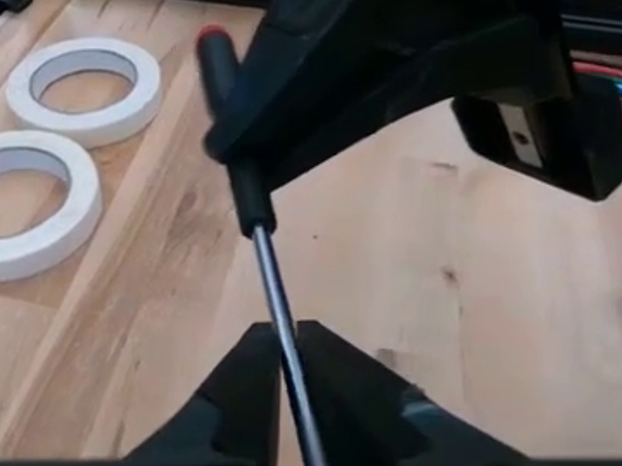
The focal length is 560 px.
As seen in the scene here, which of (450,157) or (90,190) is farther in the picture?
(450,157)

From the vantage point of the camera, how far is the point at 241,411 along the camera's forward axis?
2.64 inches

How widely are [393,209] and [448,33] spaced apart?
0.782 ft

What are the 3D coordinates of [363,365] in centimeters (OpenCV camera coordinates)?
(0.8, 2.0, 8.6)

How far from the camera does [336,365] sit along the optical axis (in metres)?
0.085

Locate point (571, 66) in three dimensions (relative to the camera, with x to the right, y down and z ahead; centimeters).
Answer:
(7.2, -4.7, 17.0)

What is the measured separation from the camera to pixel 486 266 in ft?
1.162

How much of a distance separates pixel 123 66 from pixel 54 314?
0.223 m

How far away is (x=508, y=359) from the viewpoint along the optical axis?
0.315 metres

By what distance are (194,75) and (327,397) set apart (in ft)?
1.349

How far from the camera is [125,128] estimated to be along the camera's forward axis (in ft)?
1.262

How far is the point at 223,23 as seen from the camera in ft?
1.638

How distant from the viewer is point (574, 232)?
1.252 feet

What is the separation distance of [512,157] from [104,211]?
0.245 m

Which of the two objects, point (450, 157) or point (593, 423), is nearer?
point (593, 423)

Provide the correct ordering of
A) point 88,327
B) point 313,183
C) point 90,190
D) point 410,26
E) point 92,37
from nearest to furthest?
1. point 410,26
2. point 88,327
3. point 90,190
4. point 313,183
5. point 92,37

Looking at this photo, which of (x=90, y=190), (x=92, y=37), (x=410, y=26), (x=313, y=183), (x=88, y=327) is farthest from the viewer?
(x=92, y=37)

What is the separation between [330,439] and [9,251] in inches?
10.98

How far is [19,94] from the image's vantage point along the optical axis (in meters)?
0.384

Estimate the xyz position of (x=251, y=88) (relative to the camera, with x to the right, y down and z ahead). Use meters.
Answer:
(-0.015, -0.035, 0.135)

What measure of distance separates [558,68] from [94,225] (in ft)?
0.877

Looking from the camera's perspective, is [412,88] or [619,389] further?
[619,389]

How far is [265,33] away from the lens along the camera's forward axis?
0.140m
